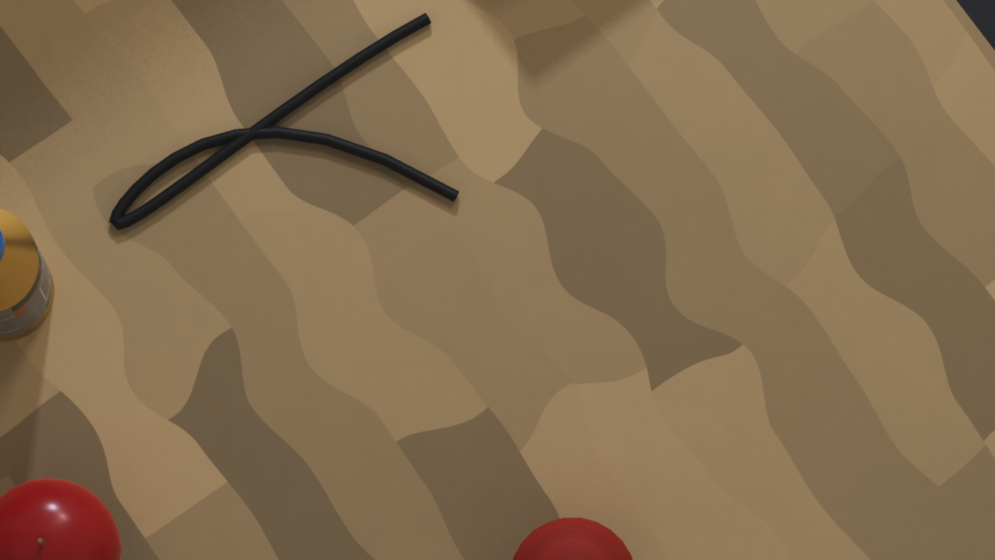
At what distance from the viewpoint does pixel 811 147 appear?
2444mm

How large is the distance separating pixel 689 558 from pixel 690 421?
7.8 cm

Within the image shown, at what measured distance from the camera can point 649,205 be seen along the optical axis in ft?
7.995

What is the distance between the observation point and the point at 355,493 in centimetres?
240.6

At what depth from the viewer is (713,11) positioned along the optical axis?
8.064ft

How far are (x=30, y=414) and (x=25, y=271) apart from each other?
0.125 meters

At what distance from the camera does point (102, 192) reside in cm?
243.7

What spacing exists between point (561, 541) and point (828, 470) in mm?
169

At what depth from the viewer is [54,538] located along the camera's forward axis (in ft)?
7.633

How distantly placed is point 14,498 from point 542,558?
289 millimetres

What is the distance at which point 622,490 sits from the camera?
94.75 inches

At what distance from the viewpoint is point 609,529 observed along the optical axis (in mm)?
2365

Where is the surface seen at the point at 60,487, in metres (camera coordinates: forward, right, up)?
(2.346, -0.238, -0.113)

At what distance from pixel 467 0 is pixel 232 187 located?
0.172 metres

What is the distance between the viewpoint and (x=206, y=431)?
2412mm

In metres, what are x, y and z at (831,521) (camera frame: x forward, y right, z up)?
(2.404, 0.186, -0.134)

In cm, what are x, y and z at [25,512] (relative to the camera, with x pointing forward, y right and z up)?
(233.3, -25.5, -12.6)

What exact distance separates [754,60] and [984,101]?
5.22 inches
